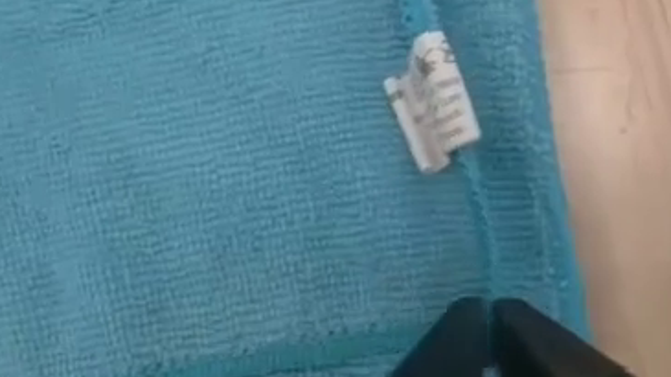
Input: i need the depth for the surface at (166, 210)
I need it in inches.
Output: ~5.0 inches.
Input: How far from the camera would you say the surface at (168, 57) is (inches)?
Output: ~5.2 inches.
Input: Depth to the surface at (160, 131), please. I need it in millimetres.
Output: ~130 millimetres.
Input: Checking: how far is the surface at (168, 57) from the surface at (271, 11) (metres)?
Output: ~0.024 metres.
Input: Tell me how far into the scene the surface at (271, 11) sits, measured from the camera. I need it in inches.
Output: ~5.0 inches.
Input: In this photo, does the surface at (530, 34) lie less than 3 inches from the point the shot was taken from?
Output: No.
